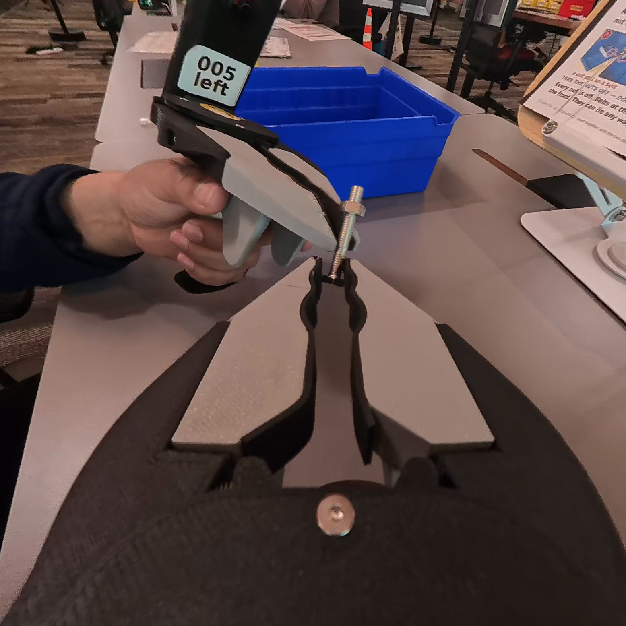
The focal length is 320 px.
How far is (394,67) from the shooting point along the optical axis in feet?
2.845

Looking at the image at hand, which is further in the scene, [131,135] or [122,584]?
[131,135]

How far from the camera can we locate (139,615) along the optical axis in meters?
0.045

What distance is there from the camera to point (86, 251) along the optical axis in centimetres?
27.7

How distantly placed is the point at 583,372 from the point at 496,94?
398.2 centimetres

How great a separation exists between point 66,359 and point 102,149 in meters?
0.371

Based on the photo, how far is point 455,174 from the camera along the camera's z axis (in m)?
0.466

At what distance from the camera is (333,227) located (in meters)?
0.149

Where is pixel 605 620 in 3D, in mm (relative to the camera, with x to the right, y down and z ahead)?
(36, 38, 40)

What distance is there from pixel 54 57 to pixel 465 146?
15.760ft

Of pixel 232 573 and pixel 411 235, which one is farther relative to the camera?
pixel 411 235

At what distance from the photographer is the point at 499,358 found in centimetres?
26.0

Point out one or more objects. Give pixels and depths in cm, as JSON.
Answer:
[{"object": "white stand", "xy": [600, 257], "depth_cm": 33.2}, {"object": "grey table", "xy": [471, 282], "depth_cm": 31.8}, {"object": "hex nut", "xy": [352, 208], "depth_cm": 13.6}, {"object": "blue bin", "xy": [366, 139], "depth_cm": 33.8}]

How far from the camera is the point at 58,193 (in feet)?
0.839

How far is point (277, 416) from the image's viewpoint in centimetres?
7.1

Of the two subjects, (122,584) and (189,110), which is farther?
(189,110)

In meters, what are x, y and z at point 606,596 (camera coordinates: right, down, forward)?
(0.041, 0.039, 0.045)

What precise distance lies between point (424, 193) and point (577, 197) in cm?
22.6
